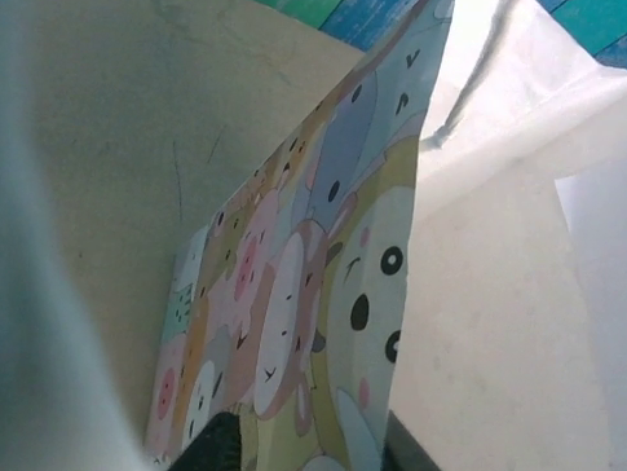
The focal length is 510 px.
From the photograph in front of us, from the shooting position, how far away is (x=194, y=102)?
0.398 metres

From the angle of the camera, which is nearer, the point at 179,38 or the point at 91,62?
the point at 91,62

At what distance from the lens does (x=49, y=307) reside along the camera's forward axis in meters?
0.293

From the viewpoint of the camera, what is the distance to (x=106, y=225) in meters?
0.329

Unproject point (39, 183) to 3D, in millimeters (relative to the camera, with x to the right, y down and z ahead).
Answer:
(-173, -33, 314)

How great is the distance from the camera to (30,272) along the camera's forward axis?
0.965 ft

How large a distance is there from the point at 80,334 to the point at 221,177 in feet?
0.509

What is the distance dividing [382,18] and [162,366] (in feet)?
1.331

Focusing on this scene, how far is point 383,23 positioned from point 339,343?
490 mm

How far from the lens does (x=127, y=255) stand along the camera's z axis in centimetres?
33.0

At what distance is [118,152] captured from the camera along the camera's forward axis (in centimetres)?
35.0

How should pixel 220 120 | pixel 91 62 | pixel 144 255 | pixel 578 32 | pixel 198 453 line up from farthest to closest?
pixel 578 32 → pixel 220 120 → pixel 91 62 → pixel 144 255 → pixel 198 453

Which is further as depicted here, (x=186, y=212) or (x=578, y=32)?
(x=578, y=32)

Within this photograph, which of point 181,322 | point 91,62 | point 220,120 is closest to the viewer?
point 181,322

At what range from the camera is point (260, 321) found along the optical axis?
15.8 cm

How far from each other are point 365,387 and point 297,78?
41.6 centimetres

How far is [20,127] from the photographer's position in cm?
31.9

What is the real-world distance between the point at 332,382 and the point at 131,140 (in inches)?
12.04

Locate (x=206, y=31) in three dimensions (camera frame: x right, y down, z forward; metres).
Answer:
(-0.090, -0.170, 0.428)

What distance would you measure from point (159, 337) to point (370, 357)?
0.261 metres

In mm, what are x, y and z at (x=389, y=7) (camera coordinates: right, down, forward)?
(75, -224, 509)

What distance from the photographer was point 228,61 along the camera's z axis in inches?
16.96
